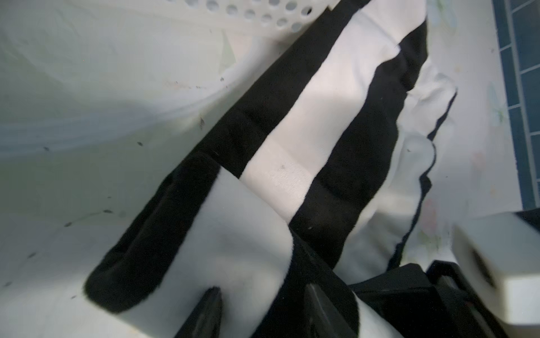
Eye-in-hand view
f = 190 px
distance camera the point at (400,221)
(Unit: centimetres) A rough figure will do. Return JSON.
=> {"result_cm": 21}
Can you measure the point at (288,191) to the point at (309,140)? (Unit: centimetres) A rough figure will do. Return JSON.
=> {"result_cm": 5}
The point at (355,92) is how far from the point at (400,221)? (Unit: centimetres) A rough figure will do. Return JSON.
=> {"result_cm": 14}
Of the point at (91,11) and the point at (355,92), which lies nearer to the camera? Return JSON.
=> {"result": "point at (91,11)"}
Estimate how far from the lens the point at (309,140) is. (Unit: centimetres) A rough figure will do. Return JSON.
=> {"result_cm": 17}
Check whether the distance from the camera to the point at (69,42) exceeds 5.2 centimeters. Return JSON.
=> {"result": true}
Estimate the true distance between the point at (91,11) and the point at (322,82). (Unit: centimetres) A rough figure will do. Return JSON.
=> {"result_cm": 18}
